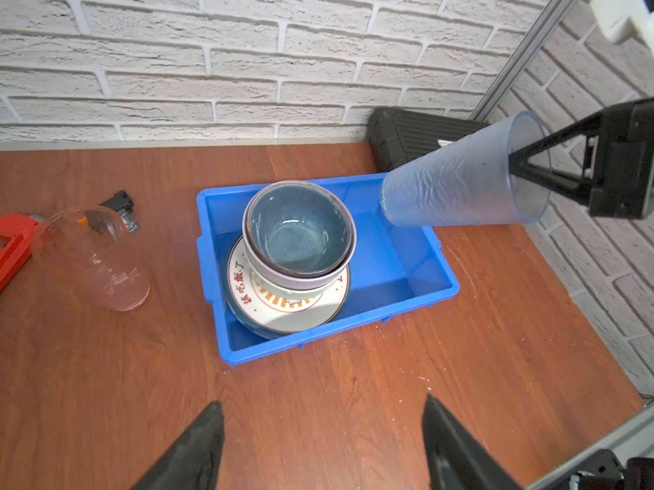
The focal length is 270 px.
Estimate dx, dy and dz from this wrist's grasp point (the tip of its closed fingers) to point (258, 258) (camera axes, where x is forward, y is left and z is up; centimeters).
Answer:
(24.7, 8.3, 3.8)

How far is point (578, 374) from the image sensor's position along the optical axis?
0.533 m

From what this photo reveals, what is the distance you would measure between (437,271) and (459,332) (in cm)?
13.5

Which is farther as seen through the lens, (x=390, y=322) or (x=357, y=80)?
(x=357, y=80)

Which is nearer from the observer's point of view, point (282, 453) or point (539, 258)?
point (282, 453)

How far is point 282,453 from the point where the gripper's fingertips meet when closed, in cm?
34.1

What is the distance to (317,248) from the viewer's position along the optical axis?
1.362 feet

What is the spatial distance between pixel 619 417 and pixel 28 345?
37.98 inches

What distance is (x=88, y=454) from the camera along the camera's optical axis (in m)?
0.314

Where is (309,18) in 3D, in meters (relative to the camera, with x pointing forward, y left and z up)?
(0.523, 0.032, 0.391)

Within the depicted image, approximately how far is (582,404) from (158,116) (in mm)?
965

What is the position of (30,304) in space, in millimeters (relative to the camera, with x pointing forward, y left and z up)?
(378, 413, -77)

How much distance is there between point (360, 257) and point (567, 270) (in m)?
0.557

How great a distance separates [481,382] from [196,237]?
1.814 feet

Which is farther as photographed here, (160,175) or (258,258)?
(160,175)

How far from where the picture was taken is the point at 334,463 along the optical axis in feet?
1.199

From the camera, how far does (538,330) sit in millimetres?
564

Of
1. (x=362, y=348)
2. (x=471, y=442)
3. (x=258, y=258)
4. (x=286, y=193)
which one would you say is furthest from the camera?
(x=362, y=348)

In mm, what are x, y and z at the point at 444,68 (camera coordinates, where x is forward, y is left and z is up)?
(700, -291, 409)

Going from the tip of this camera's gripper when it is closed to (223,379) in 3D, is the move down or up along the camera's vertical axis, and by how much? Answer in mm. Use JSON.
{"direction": "down", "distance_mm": 126}

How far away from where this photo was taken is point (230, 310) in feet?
1.392

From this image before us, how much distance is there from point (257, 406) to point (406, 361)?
0.247m

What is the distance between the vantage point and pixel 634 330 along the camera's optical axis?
58.4 cm

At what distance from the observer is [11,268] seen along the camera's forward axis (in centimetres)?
38.0

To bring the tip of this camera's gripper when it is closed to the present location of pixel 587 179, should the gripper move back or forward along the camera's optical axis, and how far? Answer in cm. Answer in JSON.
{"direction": "forward", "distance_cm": 13.1}

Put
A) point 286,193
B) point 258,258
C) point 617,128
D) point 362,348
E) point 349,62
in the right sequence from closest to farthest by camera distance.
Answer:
1. point 617,128
2. point 258,258
3. point 286,193
4. point 362,348
5. point 349,62

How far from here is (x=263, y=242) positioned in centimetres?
37.8
